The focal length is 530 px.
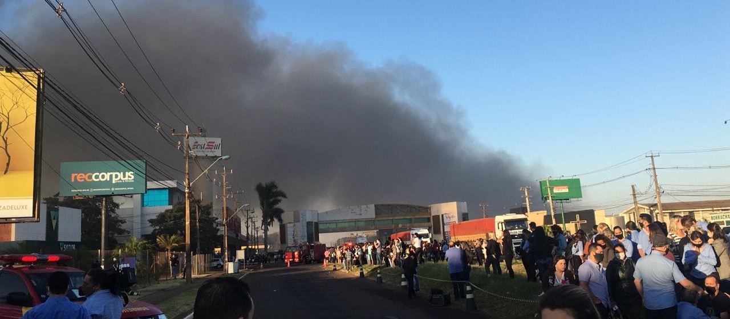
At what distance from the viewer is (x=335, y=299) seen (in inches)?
778

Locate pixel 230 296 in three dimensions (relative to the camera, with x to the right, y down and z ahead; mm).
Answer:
(-727, 743, 2885)

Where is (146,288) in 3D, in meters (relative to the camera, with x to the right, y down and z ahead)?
(-12.64, 7.47, 30.80)

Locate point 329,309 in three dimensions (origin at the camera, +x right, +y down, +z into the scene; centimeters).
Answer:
(-112, 469, 1670)

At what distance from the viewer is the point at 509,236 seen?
19484 mm

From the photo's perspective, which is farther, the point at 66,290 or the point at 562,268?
the point at 562,268

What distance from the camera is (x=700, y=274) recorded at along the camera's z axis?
959cm

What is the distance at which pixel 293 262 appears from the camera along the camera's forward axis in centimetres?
7200

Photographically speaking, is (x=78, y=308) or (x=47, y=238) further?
(x=47, y=238)

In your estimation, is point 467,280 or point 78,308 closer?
point 78,308

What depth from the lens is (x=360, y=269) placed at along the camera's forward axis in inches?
1412

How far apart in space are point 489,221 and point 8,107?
4025 centimetres

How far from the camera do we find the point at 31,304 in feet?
28.2

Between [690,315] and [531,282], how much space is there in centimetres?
851

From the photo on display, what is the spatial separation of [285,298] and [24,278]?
1280cm

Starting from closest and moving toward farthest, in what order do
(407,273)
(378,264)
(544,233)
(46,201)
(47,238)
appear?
(544,233)
(407,273)
(378,264)
(47,238)
(46,201)

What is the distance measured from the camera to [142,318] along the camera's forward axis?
8977 millimetres

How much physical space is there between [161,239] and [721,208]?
71893mm

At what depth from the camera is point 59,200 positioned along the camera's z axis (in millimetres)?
78375

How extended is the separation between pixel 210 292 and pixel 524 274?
724 inches

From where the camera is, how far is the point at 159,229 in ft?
243

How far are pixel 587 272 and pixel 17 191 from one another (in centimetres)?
2604

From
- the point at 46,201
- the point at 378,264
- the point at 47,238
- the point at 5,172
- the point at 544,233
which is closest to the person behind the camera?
the point at 544,233
